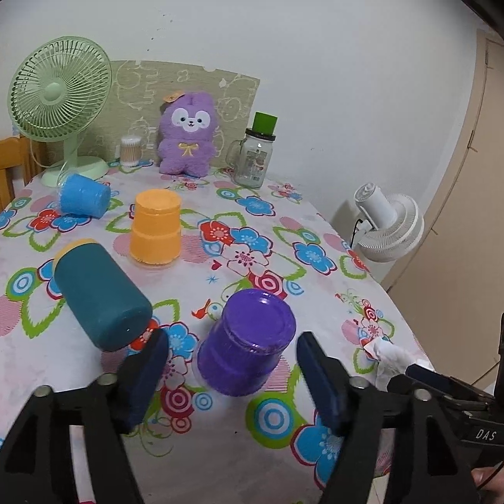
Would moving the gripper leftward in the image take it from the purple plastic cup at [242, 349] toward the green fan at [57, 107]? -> yes
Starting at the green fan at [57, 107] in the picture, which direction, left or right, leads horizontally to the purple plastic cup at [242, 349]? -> right
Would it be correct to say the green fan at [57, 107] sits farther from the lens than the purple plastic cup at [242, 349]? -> yes
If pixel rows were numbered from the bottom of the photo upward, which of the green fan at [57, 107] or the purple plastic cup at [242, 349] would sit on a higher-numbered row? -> the green fan
